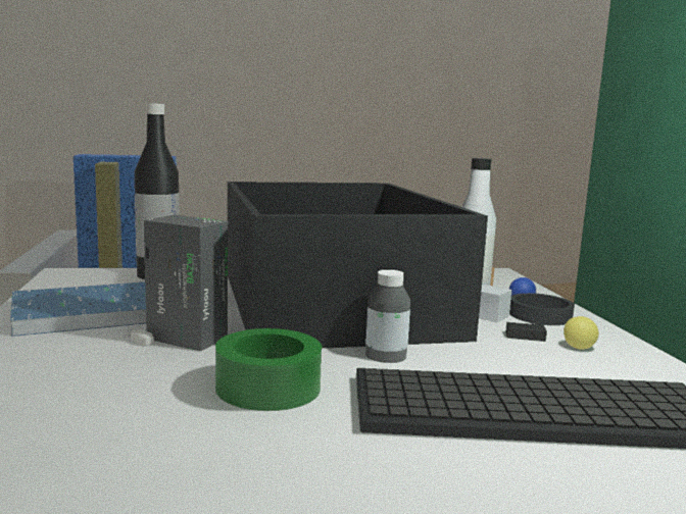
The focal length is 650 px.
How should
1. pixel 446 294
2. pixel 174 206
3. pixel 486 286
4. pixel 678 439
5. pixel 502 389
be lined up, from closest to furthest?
pixel 678 439 → pixel 502 389 → pixel 446 294 → pixel 486 286 → pixel 174 206

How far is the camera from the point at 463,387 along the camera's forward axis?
0.681 m

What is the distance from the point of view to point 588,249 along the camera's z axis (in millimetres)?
1327

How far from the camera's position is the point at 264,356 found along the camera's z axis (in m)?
0.725

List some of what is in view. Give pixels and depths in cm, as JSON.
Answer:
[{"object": "plug", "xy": [140, 336], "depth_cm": 79.6}, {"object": "keyboard", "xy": [543, 410], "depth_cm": 63.6}, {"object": "bottle", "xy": [388, 319], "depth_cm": 77.0}]

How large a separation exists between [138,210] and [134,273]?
0.127 metres

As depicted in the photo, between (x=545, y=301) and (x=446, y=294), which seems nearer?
(x=446, y=294)

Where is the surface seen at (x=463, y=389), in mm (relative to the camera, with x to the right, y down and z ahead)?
(124, 136, 676)

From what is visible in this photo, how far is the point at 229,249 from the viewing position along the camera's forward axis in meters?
1.119

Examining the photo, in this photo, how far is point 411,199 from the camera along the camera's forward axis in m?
1.070

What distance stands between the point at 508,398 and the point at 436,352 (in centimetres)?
17.6

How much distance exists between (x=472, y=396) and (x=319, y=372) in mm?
156

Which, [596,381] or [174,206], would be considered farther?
[174,206]

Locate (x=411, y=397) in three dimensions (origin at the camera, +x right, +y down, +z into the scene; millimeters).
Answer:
(68, 140, 649)

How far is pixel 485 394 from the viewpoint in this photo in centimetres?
66.8

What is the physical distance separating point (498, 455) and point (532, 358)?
0.876ft

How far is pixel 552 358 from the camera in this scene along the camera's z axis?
2.713 ft

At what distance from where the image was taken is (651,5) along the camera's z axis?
1.139m
